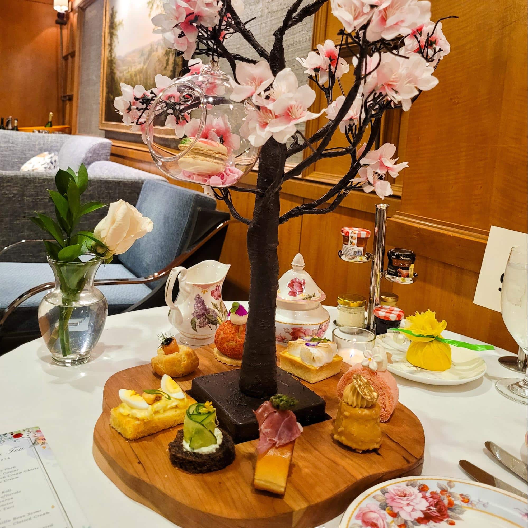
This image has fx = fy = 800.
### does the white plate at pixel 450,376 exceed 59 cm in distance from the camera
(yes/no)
yes

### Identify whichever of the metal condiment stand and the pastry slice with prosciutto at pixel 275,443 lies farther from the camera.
metal condiment stand

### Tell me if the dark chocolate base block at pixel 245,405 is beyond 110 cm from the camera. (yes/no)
no

